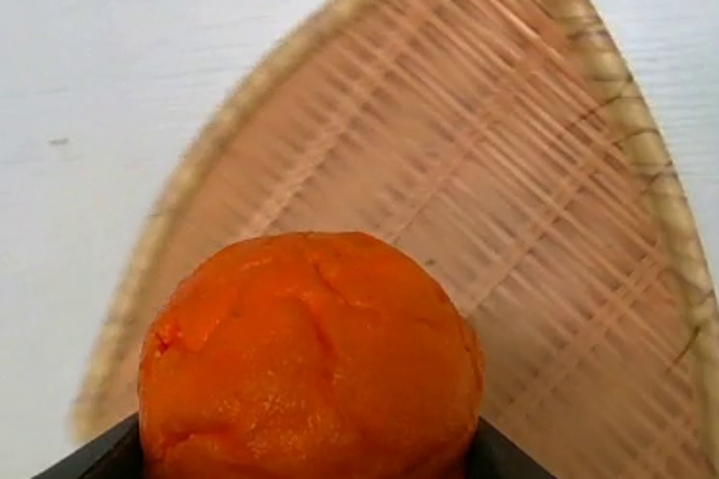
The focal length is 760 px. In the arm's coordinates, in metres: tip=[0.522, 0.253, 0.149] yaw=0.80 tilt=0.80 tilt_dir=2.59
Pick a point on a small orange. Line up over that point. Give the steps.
Small orange: pixel (312, 366)
Spot straight below the gripper: (308, 431)
Error right in the picture ≈ 0.008 m
Error up in the picture ≈ 0.018 m
Picture right, in the arm's axes = (cos(yaw), sin(yaw)) = (cos(0.80), sin(0.80)) = (0.697, 0.717)
Picture up, in the arm's axes = (-sin(yaw), cos(yaw)) = (-0.717, 0.697)
Move = error right × picture right + error up × picture up = 0.008 × (0.697, 0.717) + 0.018 × (-0.717, 0.697) = (-0.007, 0.018) m
New position = tip + move = (0.522, 0.253) + (-0.007, 0.018) = (0.515, 0.271) m
Length of the move = √((-0.007)² + 0.018²) = 0.019 m
Lined up already (within 0.02 m)? 0.019 < 0.02, so yes
